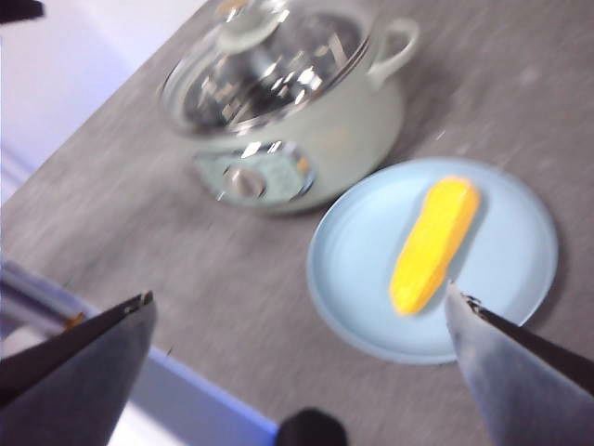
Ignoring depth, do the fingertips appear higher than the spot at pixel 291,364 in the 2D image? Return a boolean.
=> true
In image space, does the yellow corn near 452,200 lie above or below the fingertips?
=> above
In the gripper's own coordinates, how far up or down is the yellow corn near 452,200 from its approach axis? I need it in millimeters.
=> 39 mm down
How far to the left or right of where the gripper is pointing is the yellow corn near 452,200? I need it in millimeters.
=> 126 mm right
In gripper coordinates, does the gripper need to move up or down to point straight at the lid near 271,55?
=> up
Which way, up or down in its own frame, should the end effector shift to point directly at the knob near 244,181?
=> down
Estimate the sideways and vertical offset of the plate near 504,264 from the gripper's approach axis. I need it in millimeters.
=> 162 mm right, 83 mm down
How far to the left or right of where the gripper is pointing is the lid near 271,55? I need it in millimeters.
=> 39 mm left
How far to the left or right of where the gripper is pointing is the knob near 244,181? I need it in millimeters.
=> 56 mm left
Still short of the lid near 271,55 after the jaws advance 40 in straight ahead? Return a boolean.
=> false
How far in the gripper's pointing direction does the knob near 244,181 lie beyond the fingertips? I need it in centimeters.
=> about 26.7 cm
